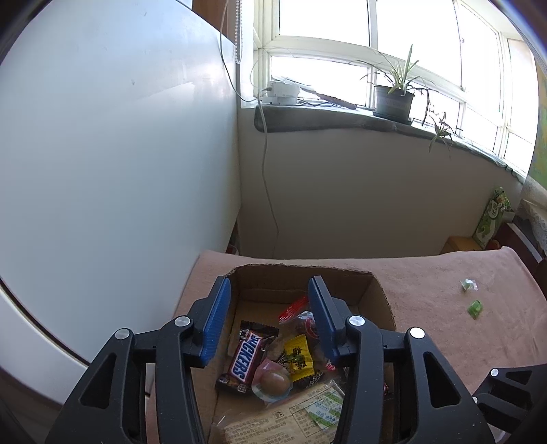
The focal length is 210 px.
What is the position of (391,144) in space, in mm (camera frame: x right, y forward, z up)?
(379, 541, 257)

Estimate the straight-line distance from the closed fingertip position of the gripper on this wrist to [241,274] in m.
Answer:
0.102

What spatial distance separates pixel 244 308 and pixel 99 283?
0.165 m

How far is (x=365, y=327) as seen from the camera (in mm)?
70

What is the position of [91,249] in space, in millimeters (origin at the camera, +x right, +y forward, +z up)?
(-128, 110, -16)

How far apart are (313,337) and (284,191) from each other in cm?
51.8

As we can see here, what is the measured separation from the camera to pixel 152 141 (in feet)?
0.590

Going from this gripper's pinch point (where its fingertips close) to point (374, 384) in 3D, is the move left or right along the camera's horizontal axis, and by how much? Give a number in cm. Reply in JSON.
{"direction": "right", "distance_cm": 3.1}

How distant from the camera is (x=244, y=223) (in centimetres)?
73.1

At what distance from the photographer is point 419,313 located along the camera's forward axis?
0.717ft

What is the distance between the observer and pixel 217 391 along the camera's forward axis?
0.497 ft

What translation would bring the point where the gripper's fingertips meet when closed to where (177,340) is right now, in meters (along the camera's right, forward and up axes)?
(-0.034, -0.066, -0.008)

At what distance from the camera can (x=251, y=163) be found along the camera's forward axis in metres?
0.613

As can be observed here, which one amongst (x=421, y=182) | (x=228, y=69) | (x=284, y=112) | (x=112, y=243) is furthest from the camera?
(x=421, y=182)

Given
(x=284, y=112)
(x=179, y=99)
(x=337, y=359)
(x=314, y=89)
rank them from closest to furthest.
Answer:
(x=337, y=359)
(x=179, y=99)
(x=284, y=112)
(x=314, y=89)

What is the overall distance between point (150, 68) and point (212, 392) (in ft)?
1.048

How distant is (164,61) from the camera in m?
0.159

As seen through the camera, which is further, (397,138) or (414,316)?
(397,138)

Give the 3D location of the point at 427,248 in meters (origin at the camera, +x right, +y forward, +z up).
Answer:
(0.715, 0.757, -0.099)

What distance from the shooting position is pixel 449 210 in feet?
2.113

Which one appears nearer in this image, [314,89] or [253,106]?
[253,106]

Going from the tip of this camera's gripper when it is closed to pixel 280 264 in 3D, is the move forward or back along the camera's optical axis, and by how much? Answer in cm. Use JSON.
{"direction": "forward", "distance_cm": 9.0}

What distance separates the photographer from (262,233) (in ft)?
2.442

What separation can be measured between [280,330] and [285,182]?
0.505 m

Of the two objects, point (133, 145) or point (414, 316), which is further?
point (414, 316)

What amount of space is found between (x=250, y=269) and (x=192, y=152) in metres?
0.193

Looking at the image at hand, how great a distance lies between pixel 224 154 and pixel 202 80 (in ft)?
0.658
